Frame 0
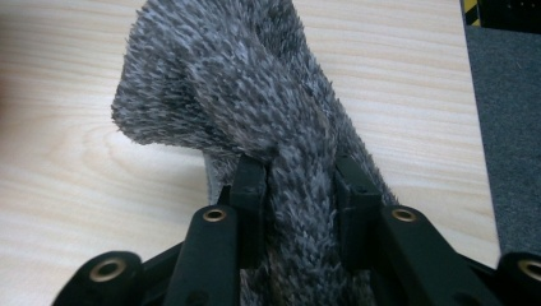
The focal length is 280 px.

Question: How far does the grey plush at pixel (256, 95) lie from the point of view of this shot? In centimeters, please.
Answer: about 8.1 cm

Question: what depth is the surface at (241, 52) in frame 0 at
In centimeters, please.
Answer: about 8.3 cm

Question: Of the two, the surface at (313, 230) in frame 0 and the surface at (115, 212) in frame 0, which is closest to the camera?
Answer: the surface at (313, 230) in frame 0

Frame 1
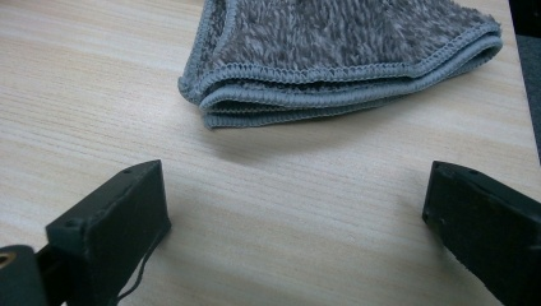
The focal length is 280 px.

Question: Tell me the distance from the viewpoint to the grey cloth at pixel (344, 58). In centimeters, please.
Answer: about 9.7 cm

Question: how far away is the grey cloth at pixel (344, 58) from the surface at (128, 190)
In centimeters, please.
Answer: about 8.0 cm

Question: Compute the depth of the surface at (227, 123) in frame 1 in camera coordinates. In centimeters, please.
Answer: about 11.2 cm

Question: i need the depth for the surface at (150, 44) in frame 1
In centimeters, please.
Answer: about 14.0 cm

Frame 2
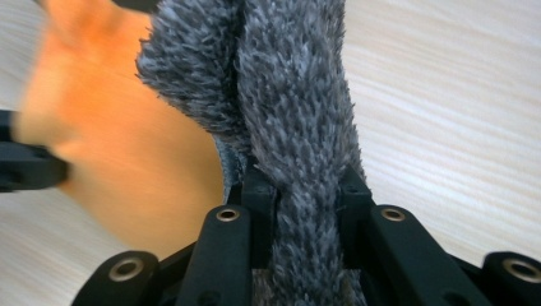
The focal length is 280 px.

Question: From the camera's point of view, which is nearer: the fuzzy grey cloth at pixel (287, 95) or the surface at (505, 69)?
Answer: the fuzzy grey cloth at pixel (287, 95)

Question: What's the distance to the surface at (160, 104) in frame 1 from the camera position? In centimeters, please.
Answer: about 12.1 cm

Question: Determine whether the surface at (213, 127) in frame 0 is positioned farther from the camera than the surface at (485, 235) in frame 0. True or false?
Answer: false

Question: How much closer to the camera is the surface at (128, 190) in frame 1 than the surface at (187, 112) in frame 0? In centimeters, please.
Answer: 2.9 cm

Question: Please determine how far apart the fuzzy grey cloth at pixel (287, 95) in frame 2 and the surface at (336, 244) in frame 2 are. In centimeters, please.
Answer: about 4.2 cm

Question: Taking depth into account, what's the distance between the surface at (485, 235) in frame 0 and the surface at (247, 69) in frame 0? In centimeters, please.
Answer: about 14.4 cm

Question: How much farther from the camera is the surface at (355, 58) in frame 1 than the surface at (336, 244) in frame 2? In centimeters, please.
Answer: 2.2 cm

